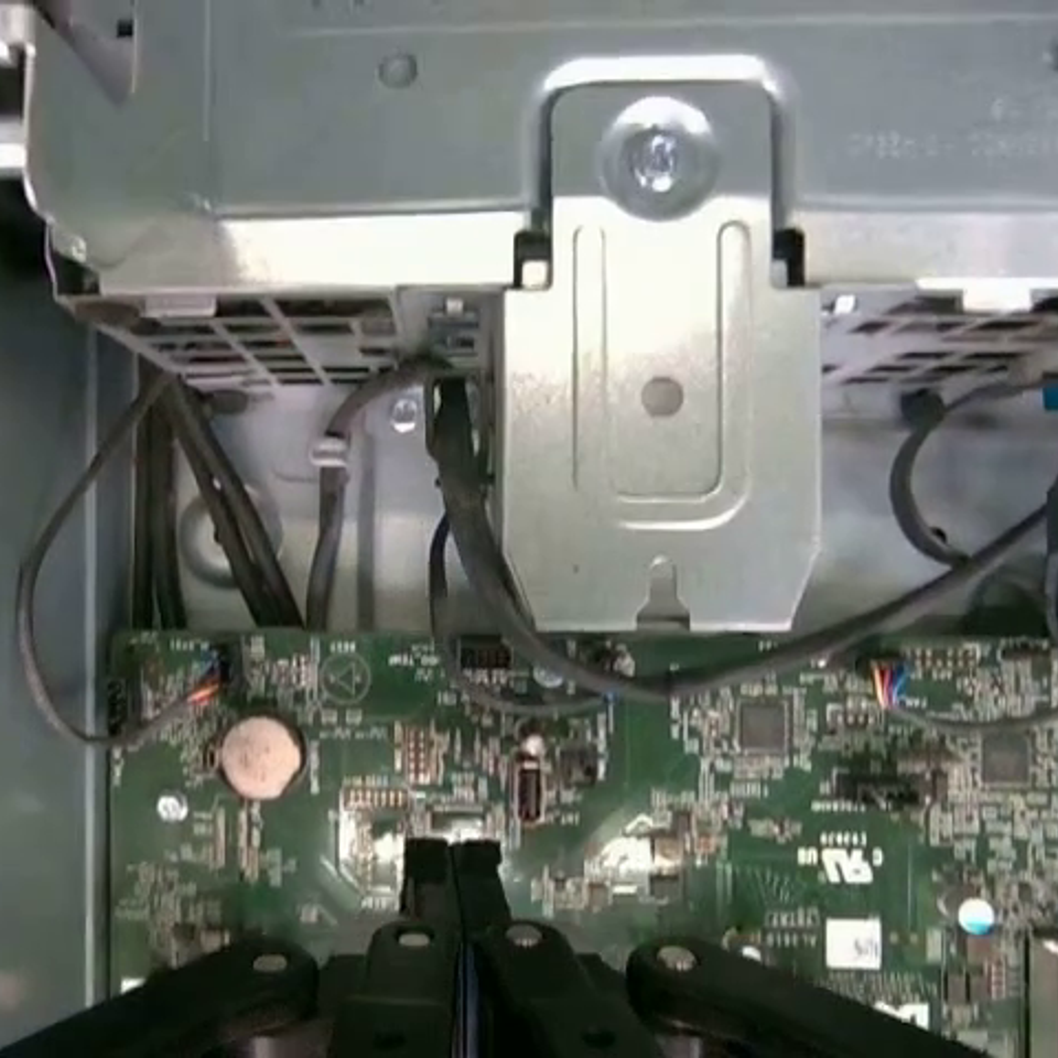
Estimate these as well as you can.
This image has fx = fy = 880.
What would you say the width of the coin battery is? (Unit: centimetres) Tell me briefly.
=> Just about 2.0 centimetres.
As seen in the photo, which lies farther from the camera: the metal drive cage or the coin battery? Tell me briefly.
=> Looks like the coin battery.
